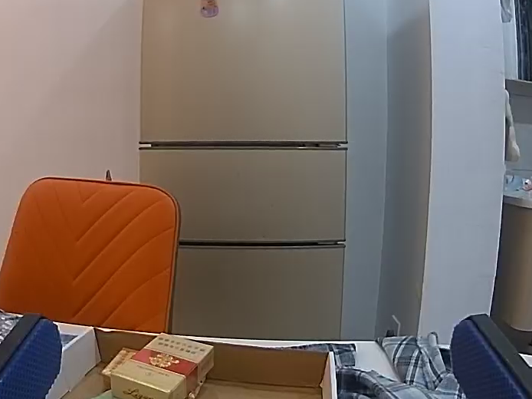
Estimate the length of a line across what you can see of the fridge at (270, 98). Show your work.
True span: about 51.2 cm
Opposite edges: (141, 98), (345, 98)
Span in pixels = 345 - 141 = 204 px
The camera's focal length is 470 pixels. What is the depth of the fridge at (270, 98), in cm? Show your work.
Depth = focal length * true span / span in pixels = 470 * 51.2 / 204 = 118.0 cm
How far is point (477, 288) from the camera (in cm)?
125.8
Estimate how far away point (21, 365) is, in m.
0.082
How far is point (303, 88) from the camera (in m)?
1.150
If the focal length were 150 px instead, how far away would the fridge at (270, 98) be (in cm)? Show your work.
Depth = focal length * true span / span in pixels = 150 * 51.2 / 204 = 37.6 cm
